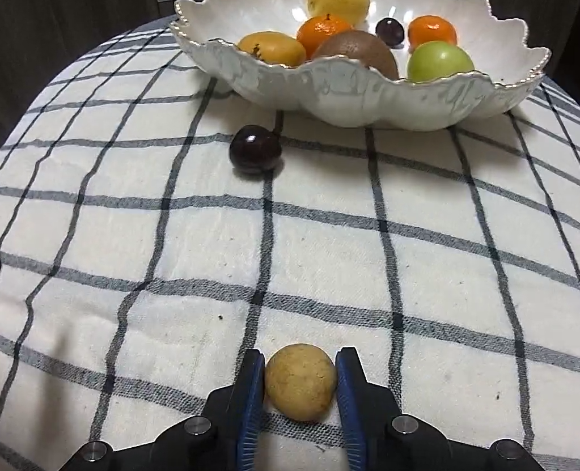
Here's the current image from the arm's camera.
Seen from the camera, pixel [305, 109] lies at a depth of one hundred ninety-one millimetres.
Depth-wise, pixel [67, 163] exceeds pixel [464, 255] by fifty-two millimetres.
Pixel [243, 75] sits one hundred seventy-two millimetres from the camera.
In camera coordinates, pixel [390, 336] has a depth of one hundred thirty-eight millimetres.
